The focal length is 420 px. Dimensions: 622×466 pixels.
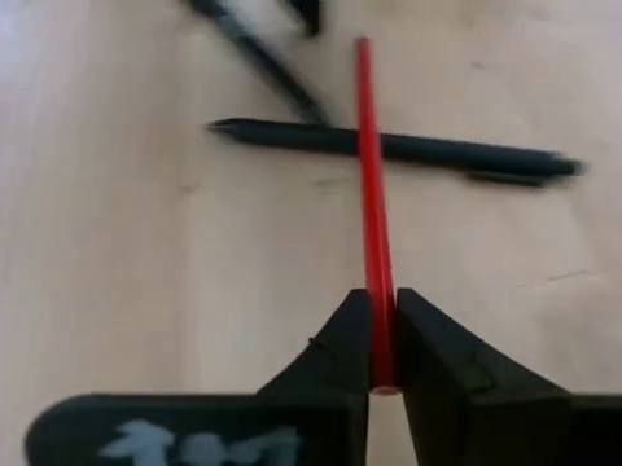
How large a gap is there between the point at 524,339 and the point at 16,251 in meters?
0.175

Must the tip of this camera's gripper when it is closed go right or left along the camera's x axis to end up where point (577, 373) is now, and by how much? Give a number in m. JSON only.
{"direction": "right", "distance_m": 0.062}

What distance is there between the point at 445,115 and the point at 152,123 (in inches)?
4.86

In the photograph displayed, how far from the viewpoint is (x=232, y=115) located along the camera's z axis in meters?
0.180

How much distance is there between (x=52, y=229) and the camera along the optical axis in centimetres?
15.8

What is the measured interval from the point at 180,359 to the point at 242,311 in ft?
0.076

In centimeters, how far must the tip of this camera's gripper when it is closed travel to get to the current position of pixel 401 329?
2.0

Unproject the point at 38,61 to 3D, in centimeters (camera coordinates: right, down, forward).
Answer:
(-12.7, -8.1, 20.5)

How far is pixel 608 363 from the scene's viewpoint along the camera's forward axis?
0.120m

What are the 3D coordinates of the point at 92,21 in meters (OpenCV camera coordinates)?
(-0.109, -0.107, 0.218)

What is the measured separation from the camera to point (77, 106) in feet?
0.618

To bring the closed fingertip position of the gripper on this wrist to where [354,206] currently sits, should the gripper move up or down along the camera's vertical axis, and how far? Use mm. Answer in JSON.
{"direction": "up", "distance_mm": 29}

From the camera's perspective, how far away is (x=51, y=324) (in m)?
0.140

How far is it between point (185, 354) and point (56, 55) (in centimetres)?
16.5

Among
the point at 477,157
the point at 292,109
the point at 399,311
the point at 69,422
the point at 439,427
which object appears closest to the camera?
the point at 69,422

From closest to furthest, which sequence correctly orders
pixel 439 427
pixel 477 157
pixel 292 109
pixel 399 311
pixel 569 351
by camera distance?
pixel 439 427, pixel 399 311, pixel 569 351, pixel 477 157, pixel 292 109

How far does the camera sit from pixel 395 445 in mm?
115

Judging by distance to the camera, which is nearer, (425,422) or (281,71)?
(425,422)

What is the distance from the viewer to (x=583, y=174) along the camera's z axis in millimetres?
154

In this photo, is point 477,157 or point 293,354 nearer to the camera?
point 293,354

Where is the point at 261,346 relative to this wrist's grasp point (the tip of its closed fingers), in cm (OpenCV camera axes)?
(-3.4, 1.6, 2.3)

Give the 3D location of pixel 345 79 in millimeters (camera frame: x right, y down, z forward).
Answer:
(16, -69, 187)

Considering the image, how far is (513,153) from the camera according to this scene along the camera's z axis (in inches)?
6.04

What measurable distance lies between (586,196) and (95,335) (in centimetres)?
17.8

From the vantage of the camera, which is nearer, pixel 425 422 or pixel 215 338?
pixel 425 422

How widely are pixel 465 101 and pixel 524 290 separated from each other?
87mm

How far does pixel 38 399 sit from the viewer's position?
0.129 m
